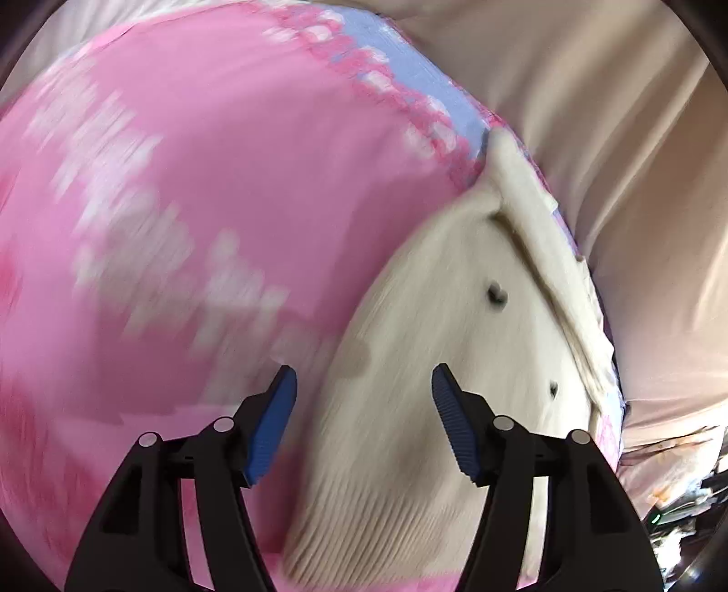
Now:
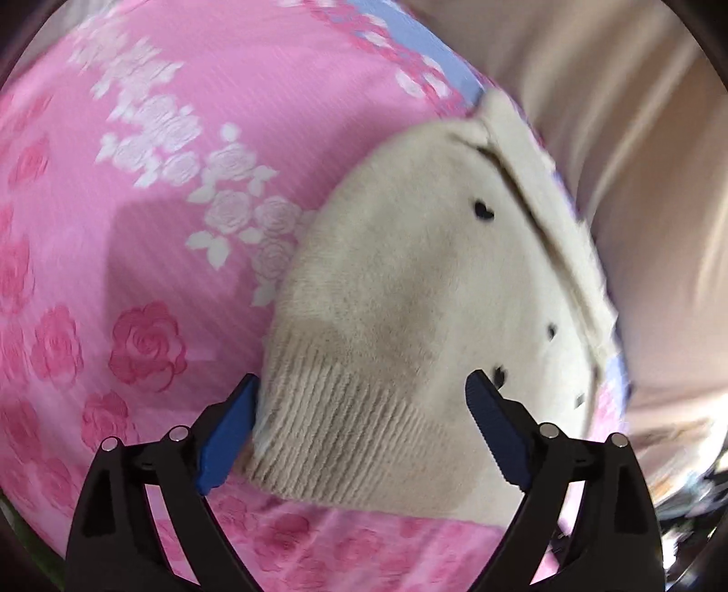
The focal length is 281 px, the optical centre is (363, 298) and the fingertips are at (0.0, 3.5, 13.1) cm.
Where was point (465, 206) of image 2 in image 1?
[479, 294]
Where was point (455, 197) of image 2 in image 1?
[470, 287]
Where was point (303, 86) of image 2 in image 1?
[306, 162]
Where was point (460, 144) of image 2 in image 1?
[476, 219]
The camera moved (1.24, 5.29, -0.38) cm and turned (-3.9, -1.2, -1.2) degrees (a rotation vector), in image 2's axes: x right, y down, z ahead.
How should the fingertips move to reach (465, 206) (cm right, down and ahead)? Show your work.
Same point in image 1: (479, 294)
Lens distortion: too large to triangulate
Estimated depth ≈ 18.4 cm
Right of the camera ≈ 7.3 cm
Down from the camera ≈ -6.6 cm
From the fingertips = (right, down, depth) − fingertips = (7.3, -6.6, 18.4) − (0.0, 3.5, 13.1) = (7.3, -10.1, 5.3) cm
If I closed now, would that point be between the fingertips? no
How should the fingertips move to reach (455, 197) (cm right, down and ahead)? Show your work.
Same point in image 1: (470, 287)
Lens distortion: too large to triangulate
Estimated depth ≈ 18.0 cm
Right of the camera ≈ 6.5 cm
Down from the camera ≈ -7.1 cm
From the fingertips = (right, down, depth) − fingertips = (6.5, -7.1, 18.0) − (0.0, 3.5, 13.1) = (6.5, -10.6, 4.9) cm
If I closed now, would that point be between the fingertips? no
